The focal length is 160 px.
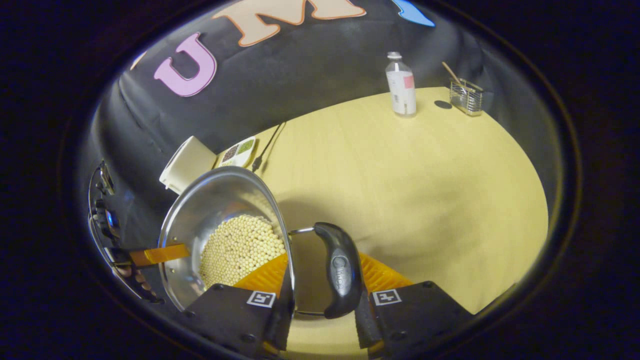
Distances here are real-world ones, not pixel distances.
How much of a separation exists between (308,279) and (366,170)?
9.07 inches

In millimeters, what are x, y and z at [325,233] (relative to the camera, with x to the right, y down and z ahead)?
(3, 39, 104)

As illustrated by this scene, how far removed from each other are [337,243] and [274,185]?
284 millimetres

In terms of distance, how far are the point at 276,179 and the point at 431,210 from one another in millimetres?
320

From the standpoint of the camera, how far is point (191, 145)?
17.06 inches

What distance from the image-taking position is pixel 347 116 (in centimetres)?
40.8

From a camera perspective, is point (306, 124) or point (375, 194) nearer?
point (375, 194)

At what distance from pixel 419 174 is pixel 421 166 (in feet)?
0.071

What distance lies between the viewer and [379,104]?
395 mm

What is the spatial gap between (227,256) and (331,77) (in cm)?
54.1

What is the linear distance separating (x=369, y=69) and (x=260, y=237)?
0.536m

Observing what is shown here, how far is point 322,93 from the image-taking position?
429mm

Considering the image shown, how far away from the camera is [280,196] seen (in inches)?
12.88

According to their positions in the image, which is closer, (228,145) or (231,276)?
(231,276)

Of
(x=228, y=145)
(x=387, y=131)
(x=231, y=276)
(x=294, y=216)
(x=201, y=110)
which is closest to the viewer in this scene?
(x=231, y=276)

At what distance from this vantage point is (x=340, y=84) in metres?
0.401

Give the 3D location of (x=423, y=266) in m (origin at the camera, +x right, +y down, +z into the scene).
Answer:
(0.140, 0.128, 0.159)

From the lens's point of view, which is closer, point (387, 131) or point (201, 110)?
point (387, 131)

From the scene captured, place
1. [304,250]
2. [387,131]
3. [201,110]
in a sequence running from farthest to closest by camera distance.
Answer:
[201,110] → [387,131] → [304,250]

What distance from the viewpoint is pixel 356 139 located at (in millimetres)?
341

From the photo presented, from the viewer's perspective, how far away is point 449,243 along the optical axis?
0.160 metres

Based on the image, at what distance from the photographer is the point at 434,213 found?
7.66 inches

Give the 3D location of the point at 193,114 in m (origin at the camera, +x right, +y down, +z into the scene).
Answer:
(-0.465, -0.288, 0.394)
